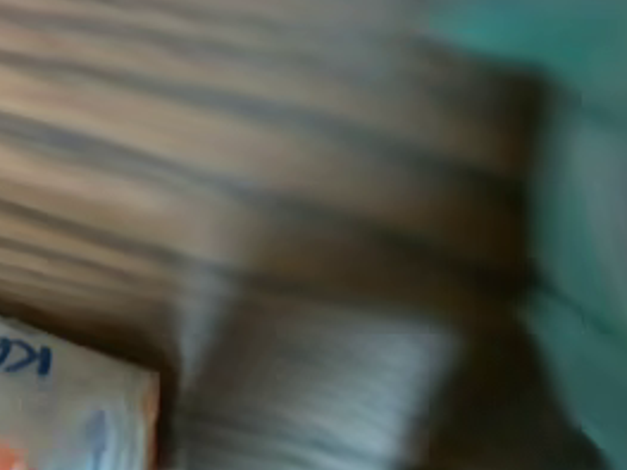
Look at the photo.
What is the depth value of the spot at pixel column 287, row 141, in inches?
Estimated at 3.3in.
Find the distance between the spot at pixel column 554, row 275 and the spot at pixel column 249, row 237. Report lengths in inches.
roughly 1.3in
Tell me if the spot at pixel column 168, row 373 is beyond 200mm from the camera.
No.
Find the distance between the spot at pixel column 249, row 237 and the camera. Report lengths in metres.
Roughly 0.089m from the viewpoint.
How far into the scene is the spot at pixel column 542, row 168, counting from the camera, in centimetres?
8.0cm.
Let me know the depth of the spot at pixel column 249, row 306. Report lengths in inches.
3.6in or so.
